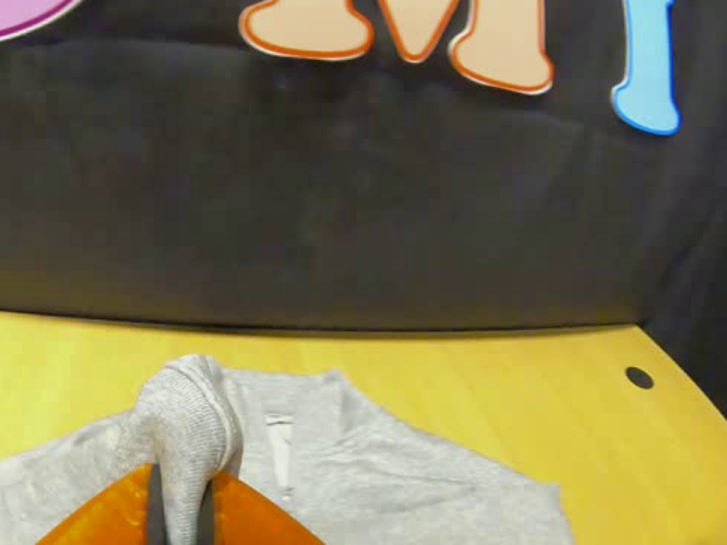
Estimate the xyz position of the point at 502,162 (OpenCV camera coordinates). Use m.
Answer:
(0.150, -0.123, 0.471)

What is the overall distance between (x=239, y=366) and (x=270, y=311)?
75 millimetres

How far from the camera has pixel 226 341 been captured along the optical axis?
0.473 m

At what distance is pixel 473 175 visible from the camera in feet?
1.536

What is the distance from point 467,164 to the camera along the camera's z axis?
1.510ft

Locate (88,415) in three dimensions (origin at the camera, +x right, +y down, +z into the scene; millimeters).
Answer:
(-217, 140, 330)

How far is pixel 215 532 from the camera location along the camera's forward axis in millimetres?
95

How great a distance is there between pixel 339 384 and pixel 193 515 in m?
0.308

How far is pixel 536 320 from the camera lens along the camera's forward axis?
614 mm

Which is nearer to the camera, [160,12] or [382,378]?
[160,12]

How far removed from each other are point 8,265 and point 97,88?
222 millimetres

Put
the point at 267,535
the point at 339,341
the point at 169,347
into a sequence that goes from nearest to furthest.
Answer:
the point at 267,535 → the point at 169,347 → the point at 339,341

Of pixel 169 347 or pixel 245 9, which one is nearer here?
pixel 245 9

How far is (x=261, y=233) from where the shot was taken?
432 mm

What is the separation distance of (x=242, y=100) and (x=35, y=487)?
37.1cm

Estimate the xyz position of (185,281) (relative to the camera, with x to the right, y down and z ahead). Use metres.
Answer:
(-0.170, 0.010, 0.437)

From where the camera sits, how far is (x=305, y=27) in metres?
0.338

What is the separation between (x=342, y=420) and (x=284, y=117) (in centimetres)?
28.7

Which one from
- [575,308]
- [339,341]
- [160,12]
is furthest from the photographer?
[575,308]

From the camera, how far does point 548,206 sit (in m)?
0.516

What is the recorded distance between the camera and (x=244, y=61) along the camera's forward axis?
339 mm

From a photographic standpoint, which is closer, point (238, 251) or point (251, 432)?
point (251, 432)

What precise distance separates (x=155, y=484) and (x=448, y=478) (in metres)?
0.297
